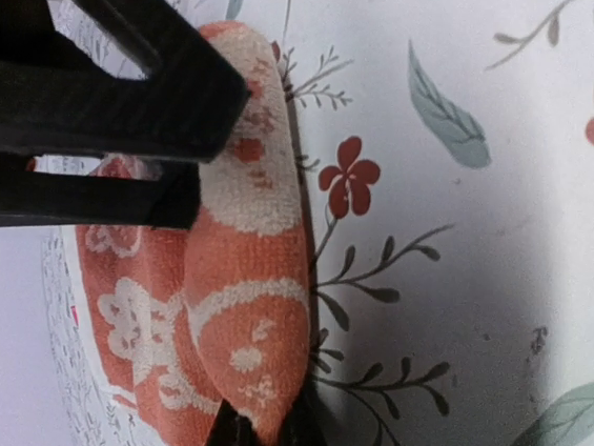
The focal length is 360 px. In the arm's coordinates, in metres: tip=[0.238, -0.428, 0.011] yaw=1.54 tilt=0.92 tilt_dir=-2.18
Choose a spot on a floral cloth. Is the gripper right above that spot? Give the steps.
Floral cloth: pixel (444, 93)
Where the gripper would land: (287, 389)
Gap right in the picture ≈ 0.047 m
Gap up in the picture ≈ 0.076 m
Picture right, in the arm's axes = (cos(yaw), sin(yaw)) = (cos(1.54), sin(1.54)) = (0.031, 1.000)
Picture up, in the arm's axes = (-sin(yaw), cos(yaw)) = (-1.000, 0.031)
Move = gap right * picture right + gap up * picture up = 0.047 * (0.031, 1.000) + 0.076 * (-1.000, 0.031) = (-0.075, 0.049) m
Goal = tip + move = (0.238, -0.428) + (-0.075, 0.049) = (0.163, -0.379) m
Distance to move = sqrt((-0.075)^2 + 0.049^2) = 0.090 m
Lined up (within 0.02 m)? 0.090 >= 0.02, so no
